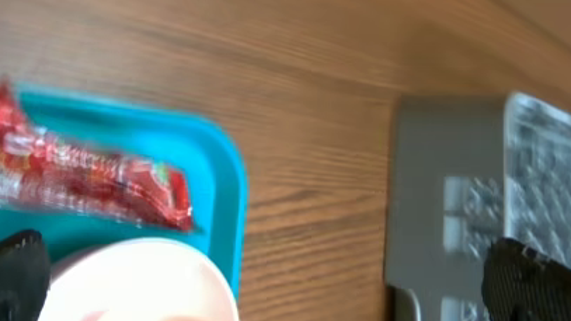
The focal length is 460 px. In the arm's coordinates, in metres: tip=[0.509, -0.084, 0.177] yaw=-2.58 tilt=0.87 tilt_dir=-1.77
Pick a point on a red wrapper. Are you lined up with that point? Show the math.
Red wrapper: pixel (6, 163)
Spot straight below the gripper: (53, 195)
Error right in the picture ≈ -0.022 m
Error up in the picture ≈ 0.015 m
Picture right, in the arm's axes = (cos(yaw), sin(yaw)) = (cos(-2.58), sin(-2.58)) = (-0.846, -0.533)
Picture up, in the arm's axes = (-sin(yaw), cos(yaw)) = (0.533, -0.846)
Move = error right × picture right + error up × picture up = -0.022 × (-0.846, -0.533) + 0.015 × (0.533, -0.846) = (0.027, -0.001) m
Target = tip + move = (0.509, -0.084) + (0.027, -0.001) = (0.536, -0.085) m
Length of the move = √(0.027² + (-0.001)²) = 0.027 m
Lined up (within 0.02 m)? 0.027 ≥ 0.02, so no
